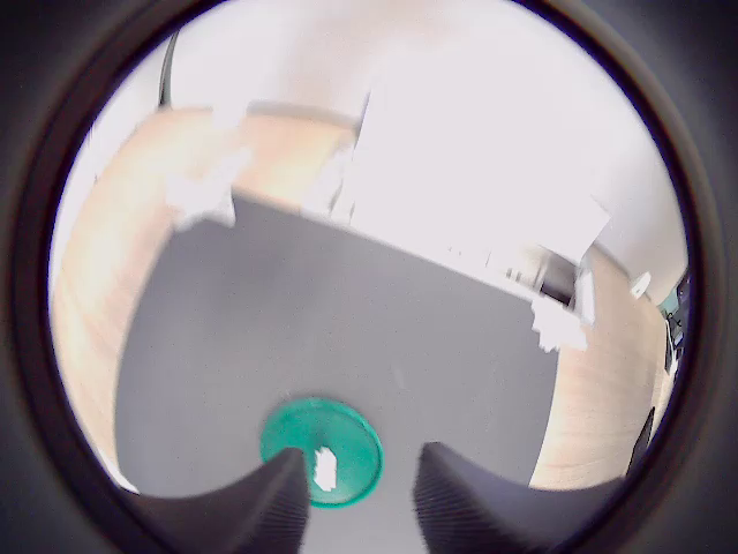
Q: Out of the terminal at column 324, row 464 and the point at column 489, row 85, which is closer in?
A: the terminal at column 324, row 464
Q: Does the camera see the point at column 426, row 272 at a greater distance than the point at column 483, row 252?
A: no
